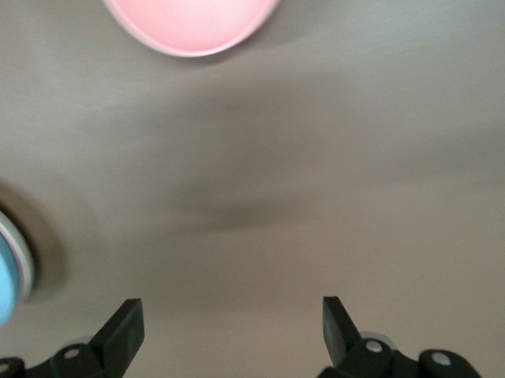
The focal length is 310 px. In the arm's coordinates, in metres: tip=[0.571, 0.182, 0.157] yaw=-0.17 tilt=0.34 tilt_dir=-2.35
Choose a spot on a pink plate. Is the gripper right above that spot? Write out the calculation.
Pink plate: pixel (183, 27)
Going straight down, the gripper lands at: (273, 189)
Gap right in the picture ≈ -0.074 m
Gap up in the picture ≈ 0.146 m
Picture right, in the arm's axes = (cos(yaw), sin(yaw)) = (cos(-0.17), sin(-0.17)) = (0.986, -0.169)
Picture up, in the arm's axes = (-sin(yaw), cos(yaw)) = (0.169, 0.986)
Move = gap right · picture right + gap up · picture up = -0.074 · (0.986, -0.169) + 0.146 · (0.169, 0.986) = (-0.048, 0.156) m
Goal = tip + move = (0.571, 0.182) + (-0.048, 0.156) = (0.523, 0.338) m
Distance to move = √((-0.048)² + 0.156²) = 0.163 m
Lined up (within 0.02 m)? 0.163 ≥ 0.02, so no
